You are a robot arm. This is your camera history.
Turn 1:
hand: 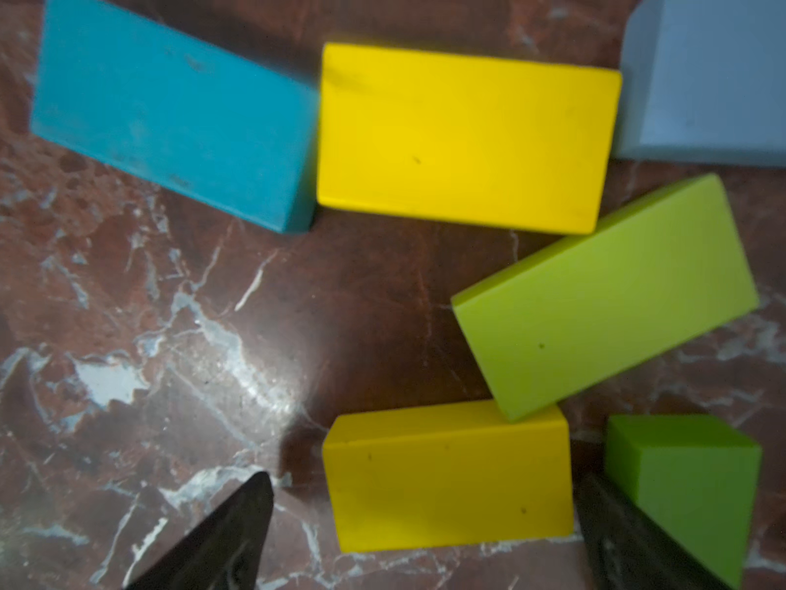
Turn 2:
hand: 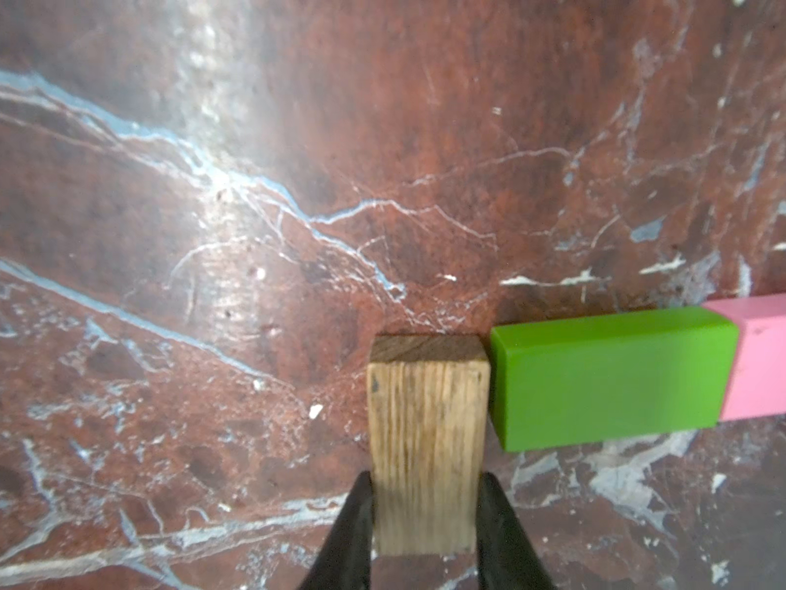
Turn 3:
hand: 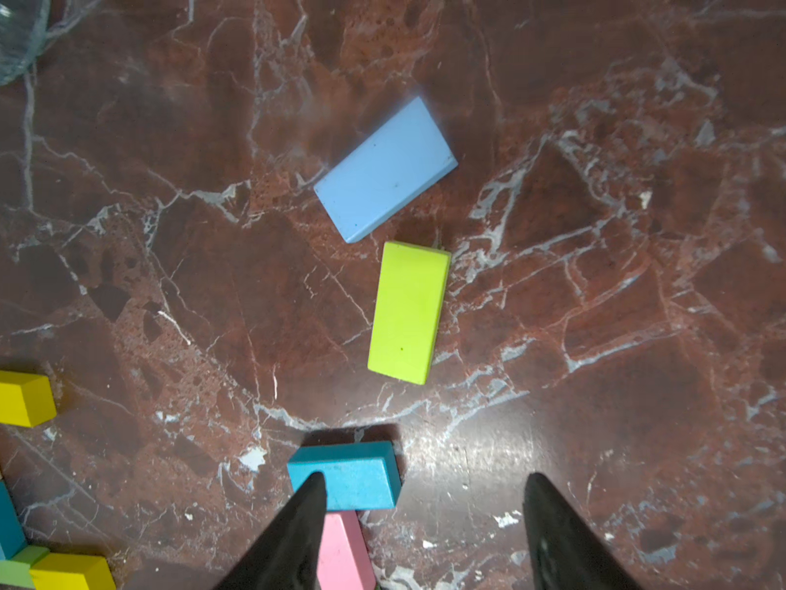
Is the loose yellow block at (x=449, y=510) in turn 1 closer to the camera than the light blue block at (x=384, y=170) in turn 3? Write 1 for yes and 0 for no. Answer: 1
